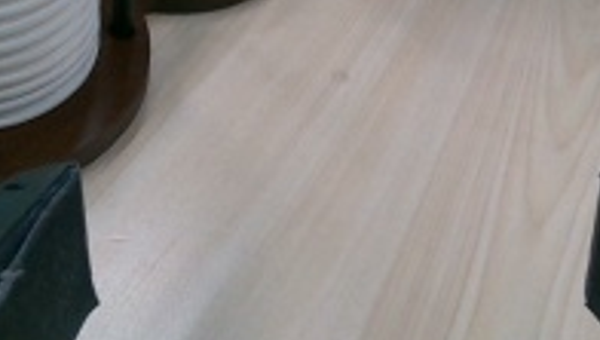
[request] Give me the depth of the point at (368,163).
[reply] Around 8.4 in.
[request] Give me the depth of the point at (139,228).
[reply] Around 7.2 in.
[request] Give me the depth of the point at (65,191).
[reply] Around 3.6 in.
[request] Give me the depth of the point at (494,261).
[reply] Around 8.0 in.
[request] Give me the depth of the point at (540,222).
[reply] Around 8.5 in.
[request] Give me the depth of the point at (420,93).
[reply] Around 9.5 in.
